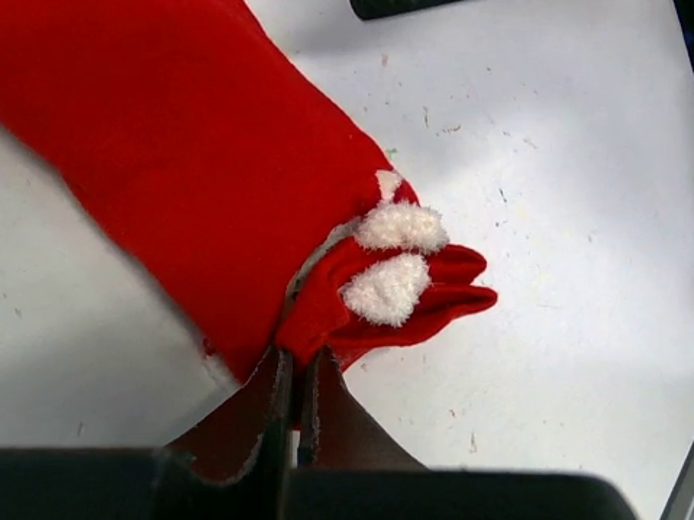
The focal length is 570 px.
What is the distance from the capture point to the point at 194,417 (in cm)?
13.8

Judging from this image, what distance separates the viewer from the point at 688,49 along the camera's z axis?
0.503m

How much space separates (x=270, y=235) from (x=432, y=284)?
0.048 m

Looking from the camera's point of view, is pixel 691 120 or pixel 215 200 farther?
pixel 691 120

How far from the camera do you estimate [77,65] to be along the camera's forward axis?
13.0 cm

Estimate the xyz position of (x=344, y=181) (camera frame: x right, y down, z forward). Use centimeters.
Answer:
(-0.1, -2.2, 16.1)

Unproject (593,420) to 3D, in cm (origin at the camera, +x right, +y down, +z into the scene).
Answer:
(11.3, 7.4, 25.8)

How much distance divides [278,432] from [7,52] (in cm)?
10.3

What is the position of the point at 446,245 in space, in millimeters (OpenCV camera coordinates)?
(28, -4, 161)

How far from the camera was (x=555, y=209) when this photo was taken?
0.281m

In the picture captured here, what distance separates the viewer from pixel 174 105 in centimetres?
14.2

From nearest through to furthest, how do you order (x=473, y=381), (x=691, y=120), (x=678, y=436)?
(x=473, y=381) < (x=678, y=436) < (x=691, y=120)

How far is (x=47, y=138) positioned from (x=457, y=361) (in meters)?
0.149

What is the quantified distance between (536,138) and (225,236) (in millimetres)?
197

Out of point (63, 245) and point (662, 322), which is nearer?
point (63, 245)

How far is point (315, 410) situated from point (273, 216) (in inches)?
2.69

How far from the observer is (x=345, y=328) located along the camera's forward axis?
149 millimetres

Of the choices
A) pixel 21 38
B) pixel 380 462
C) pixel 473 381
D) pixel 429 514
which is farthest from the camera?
pixel 473 381

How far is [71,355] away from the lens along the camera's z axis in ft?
0.404

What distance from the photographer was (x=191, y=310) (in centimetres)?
13.8

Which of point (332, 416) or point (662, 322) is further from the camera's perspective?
point (662, 322)

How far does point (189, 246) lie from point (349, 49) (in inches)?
4.31

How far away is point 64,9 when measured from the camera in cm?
12.8
